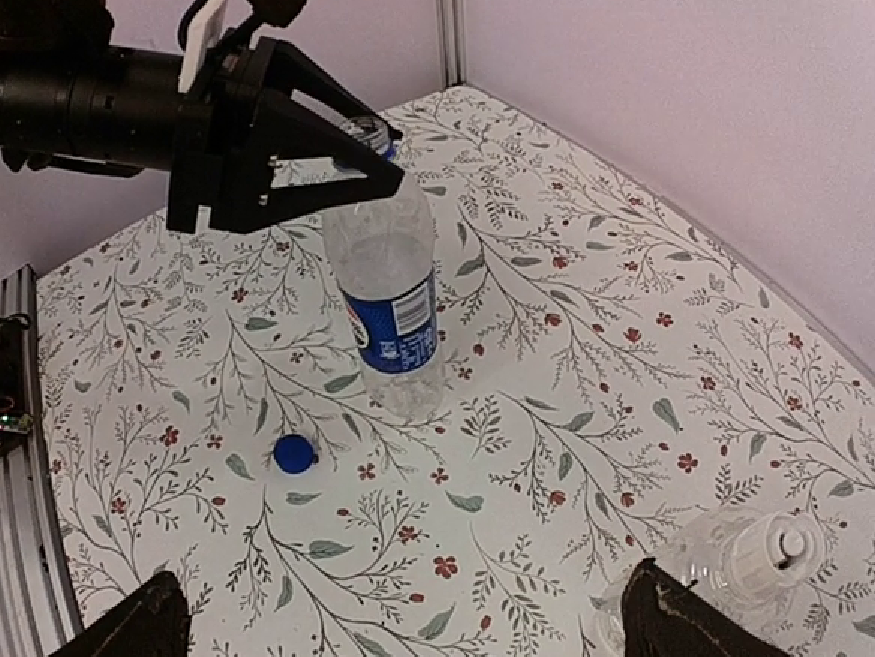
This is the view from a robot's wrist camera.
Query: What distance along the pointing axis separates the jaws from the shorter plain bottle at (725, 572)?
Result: 4.4 centimeters.
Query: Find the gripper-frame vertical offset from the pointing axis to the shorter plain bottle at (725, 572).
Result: The gripper should go 6.6 centimeters down.
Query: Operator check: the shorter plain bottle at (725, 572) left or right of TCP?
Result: Easy: right.
